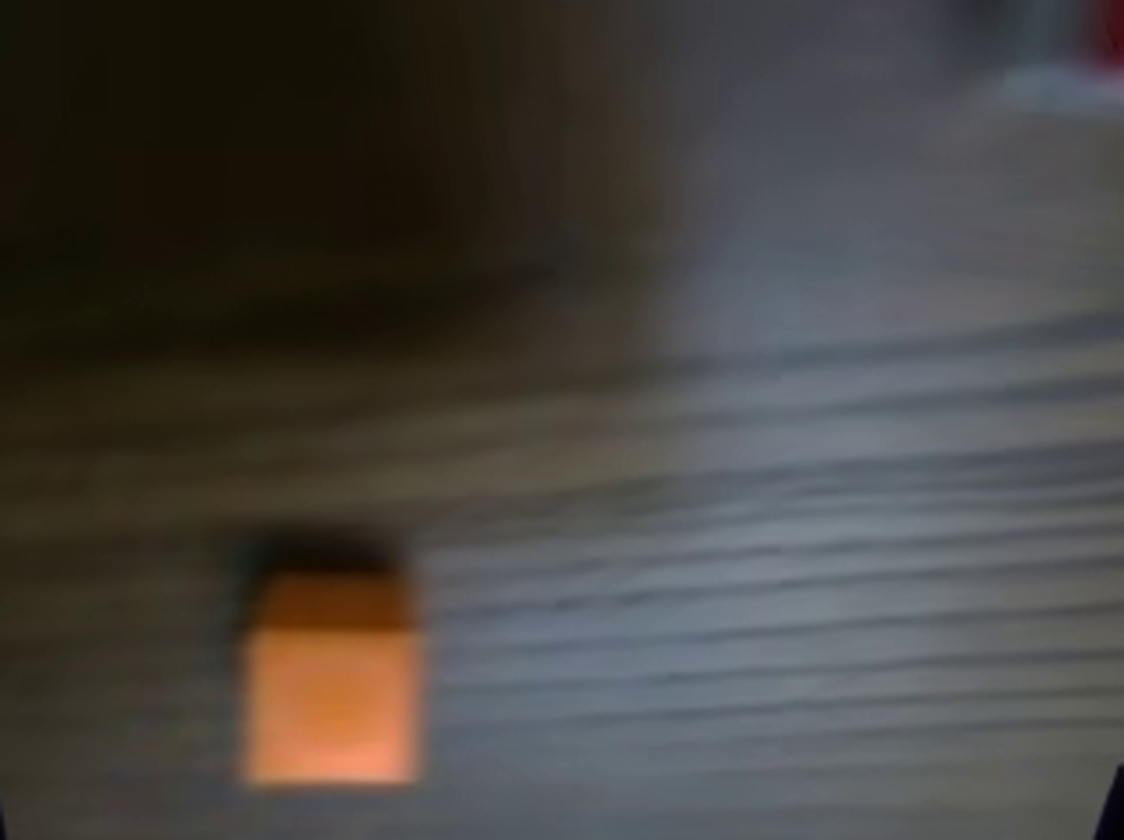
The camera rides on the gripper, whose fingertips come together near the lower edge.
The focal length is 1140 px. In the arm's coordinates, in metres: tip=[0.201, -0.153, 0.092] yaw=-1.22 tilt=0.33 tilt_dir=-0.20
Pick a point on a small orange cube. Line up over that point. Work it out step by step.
Small orange cube: pixel (334, 638)
Where the gripper would land: (466, 506)
Error right in the image: about -0.022 m
Error up in the image: about -0.016 m
Image right, in the arm's axes = (cos(yaw), sin(yaw)) = (cos(-1.22), sin(-1.22)) = (0.344, -0.939)
Image up, in the arm's axes = (-sin(yaw), cos(yaw)) = (0.939, 0.344)
Move = error right * image right + error up * image up = -0.022 * (0.344, -0.939) + (-0.016) * (0.939, 0.344) = (-0.023, 0.015) m
Target = tip + move = (0.201, -0.153) + (-0.023, 0.015) = (0.178, -0.138) m
Length of the move = sqrt((-0.023)^2 + 0.015^2) = 0.027 m
Lined up before moving (within 0.02 m)? 0.027 >= 0.02, so no
